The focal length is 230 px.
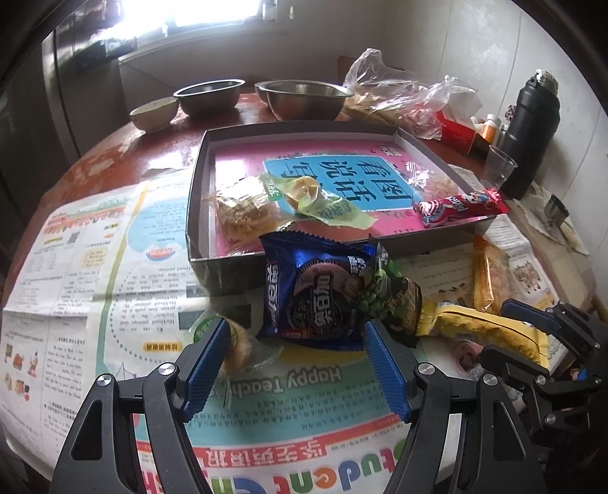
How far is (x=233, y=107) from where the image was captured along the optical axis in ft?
1.46

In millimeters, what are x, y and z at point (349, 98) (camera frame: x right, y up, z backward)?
(100, 319, -378)

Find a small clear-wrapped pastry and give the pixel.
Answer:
[243,342]

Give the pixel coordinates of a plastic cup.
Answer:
[498, 167]

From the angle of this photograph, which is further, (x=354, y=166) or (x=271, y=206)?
(x=354, y=166)

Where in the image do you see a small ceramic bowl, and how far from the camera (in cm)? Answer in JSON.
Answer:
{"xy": [154, 112], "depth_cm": 32.6}

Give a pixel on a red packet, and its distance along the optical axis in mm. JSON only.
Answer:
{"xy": [456, 205], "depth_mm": 185}

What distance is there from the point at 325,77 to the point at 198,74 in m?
0.71

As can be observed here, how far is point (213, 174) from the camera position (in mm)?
238

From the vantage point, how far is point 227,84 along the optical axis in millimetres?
442

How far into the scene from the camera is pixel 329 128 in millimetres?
304

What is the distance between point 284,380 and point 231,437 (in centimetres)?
4.9

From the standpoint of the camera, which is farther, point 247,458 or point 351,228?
point 351,228

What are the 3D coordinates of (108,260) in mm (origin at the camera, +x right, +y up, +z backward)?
(-183, 0, -170)

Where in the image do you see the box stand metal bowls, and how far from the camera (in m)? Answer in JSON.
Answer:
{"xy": [304, 99], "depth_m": 0.306}

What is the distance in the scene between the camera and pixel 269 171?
0.25 m

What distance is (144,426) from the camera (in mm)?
96

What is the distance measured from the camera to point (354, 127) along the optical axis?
1.021 ft

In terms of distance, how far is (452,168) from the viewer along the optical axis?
247 mm

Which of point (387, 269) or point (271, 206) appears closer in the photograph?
point (387, 269)

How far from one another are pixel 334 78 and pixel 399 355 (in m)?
1.48

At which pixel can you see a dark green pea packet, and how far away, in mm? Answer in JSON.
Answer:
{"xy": [388, 300], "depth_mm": 128}

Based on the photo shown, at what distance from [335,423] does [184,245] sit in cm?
18.0
